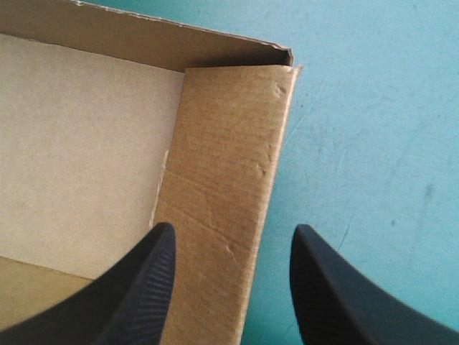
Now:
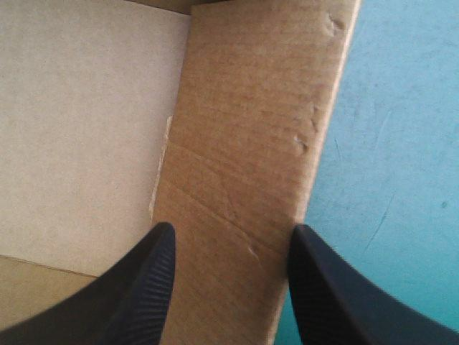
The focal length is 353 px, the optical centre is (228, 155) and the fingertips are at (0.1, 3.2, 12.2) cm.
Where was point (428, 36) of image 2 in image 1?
[371, 93]
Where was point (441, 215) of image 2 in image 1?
[391, 232]
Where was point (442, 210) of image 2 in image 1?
[392, 227]
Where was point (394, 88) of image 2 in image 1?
[347, 131]
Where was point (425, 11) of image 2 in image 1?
[367, 75]
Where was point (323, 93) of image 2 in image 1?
[274, 135]
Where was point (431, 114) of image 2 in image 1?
[377, 151]
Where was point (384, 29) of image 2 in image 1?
[337, 87]
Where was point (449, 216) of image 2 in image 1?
[398, 233]
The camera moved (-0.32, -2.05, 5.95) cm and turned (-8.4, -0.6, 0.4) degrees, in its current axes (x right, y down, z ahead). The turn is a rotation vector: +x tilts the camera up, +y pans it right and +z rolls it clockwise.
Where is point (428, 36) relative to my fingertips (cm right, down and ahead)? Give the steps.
In image 1: (371, 93)
Lens distortion: small
Corrected for the turn = (371, 93) rotated by (8.4, 0.6, -0.4) degrees = (380, 36)
Parallax in x = 380 − 428 = -48 px
Pixels from centre = 380 − 228 = 152 px
Depth = (focal length × move right − pixels from centre × move ahead) / parallax = (353 × (-0.32) − 152 × 5.95) / (-48) = (-112.96 − 904.4) / (-48) = -1017.36 / (-48) = 21.2 cm
Right of the camera ≈ 11.8 cm
Down from the camera ≈ -7.1 cm
From the fingertips = (right, down, depth) − fingertips = (11.8, -7.1, 21.2) − (0.1, 3.2, 12.2) = (11.7, -10.3, 9.0) cm
Would the fingertips close on that exact spot? no
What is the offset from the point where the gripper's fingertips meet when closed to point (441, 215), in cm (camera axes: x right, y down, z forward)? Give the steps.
In image 1: (391, 232)
Lens distortion: small
Corrected for the turn = (391, 232) rotated by (8.4, 0.6, -0.4) degrees = (392, 178)
Parallax in x = 392 − 441 = -49 px
Pixels from centre = 392 − 228 = 164 px
Depth = (focal length × move right − pixels from centre × move ahead) / parallax = (353 × (-0.32) − 164 × 5.95) / (-49) = (-112.96 − 975.8) / (-49) = -1088.76 / (-49) = 22.2 cm
Right of the camera ≈ 13.2 cm
Down from the camera ≈ 3.7 cm
From the fingertips = (right, down, depth) − fingertips = (13.2, 3.7, 22.2) − (0.1, 3.2, 12.2) = (13.1, 0.5, 10.0) cm
Would the fingertips close on that exact spot? no
